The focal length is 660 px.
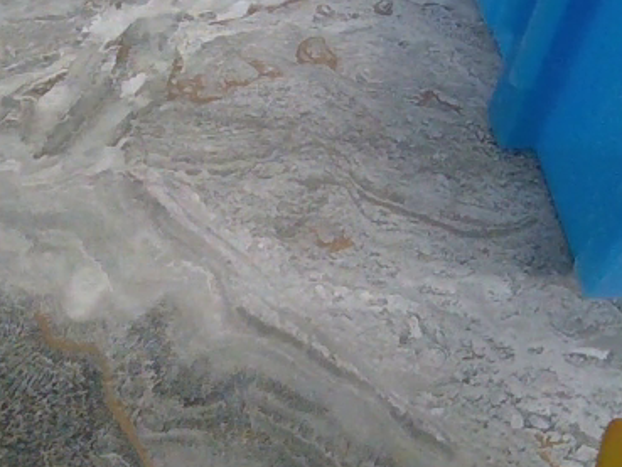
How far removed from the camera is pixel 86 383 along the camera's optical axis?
0.153 metres

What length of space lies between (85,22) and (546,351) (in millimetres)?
181

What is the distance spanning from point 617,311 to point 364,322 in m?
0.063

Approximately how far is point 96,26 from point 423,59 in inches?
4.45

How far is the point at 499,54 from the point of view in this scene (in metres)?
0.222

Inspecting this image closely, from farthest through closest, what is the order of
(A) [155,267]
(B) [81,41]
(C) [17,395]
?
(B) [81,41] → (A) [155,267] → (C) [17,395]

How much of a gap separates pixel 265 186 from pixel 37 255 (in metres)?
0.065

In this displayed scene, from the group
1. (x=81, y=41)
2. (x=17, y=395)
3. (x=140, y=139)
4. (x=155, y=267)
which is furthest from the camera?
(x=81, y=41)

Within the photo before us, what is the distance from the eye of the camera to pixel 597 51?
144 millimetres

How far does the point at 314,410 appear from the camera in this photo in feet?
0.501

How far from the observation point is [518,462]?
0.149 m

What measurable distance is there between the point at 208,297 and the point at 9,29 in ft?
0.429

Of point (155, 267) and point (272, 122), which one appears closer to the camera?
point (155, 267)

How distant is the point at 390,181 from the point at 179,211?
0.060 meters

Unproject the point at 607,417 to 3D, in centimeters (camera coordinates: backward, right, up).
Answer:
(-15.6, 6.6, -4.1)

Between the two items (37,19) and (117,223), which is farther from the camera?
(37,19)

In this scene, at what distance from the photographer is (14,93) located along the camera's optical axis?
0.204 m

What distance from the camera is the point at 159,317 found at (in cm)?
16.3

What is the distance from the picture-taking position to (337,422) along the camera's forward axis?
0.497 ft

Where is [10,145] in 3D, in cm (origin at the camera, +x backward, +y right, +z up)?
(-19.2, -9.1, 2.7)

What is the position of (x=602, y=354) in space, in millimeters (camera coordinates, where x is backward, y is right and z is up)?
(-164, 69, -29)

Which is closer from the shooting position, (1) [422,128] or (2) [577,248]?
(2) [577,248]

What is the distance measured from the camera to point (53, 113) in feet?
0.657
